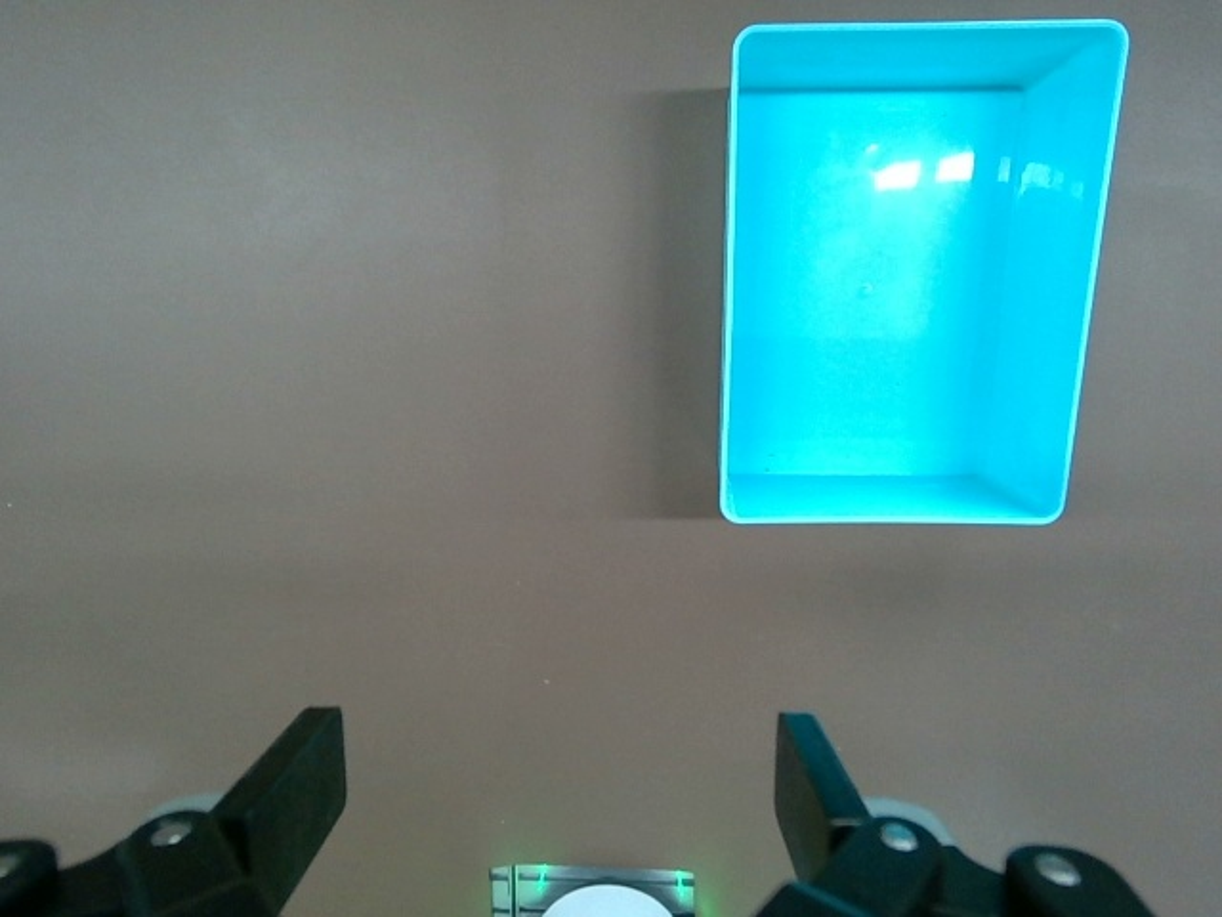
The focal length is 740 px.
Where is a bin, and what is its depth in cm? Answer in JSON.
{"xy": [898, 268], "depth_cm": 57.7}
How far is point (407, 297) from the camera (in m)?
0.592
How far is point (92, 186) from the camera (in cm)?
58.0
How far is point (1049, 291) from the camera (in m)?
0.521
